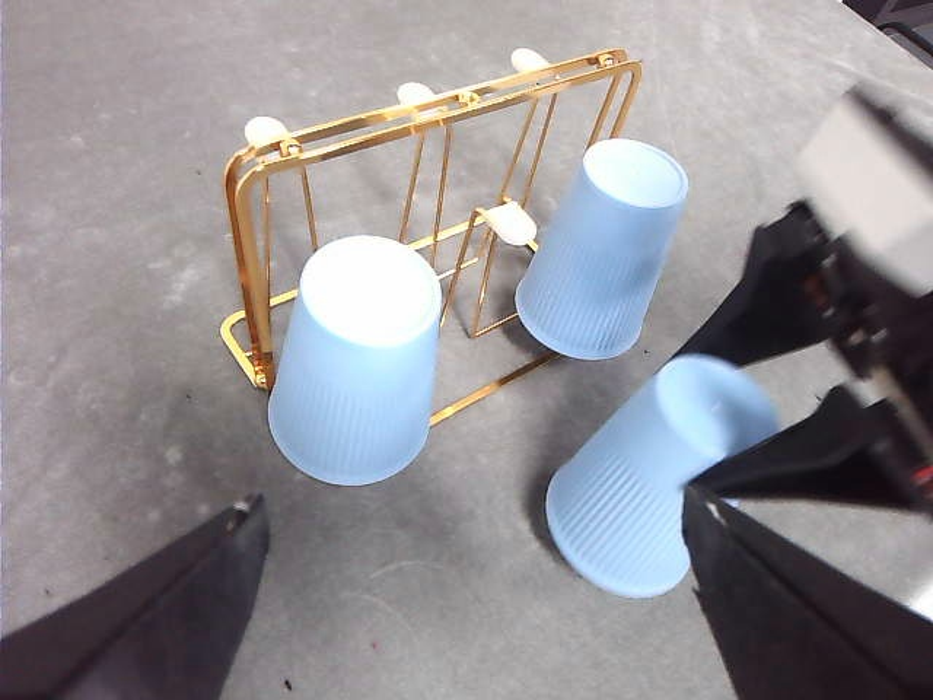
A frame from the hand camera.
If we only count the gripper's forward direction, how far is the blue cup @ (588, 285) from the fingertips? 251 millimetres.
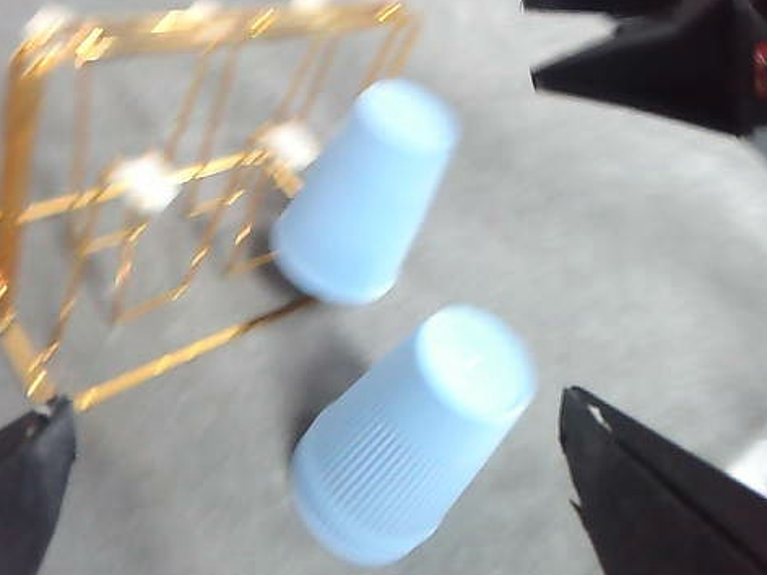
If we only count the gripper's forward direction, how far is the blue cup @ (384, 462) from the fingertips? 161 millimetres.
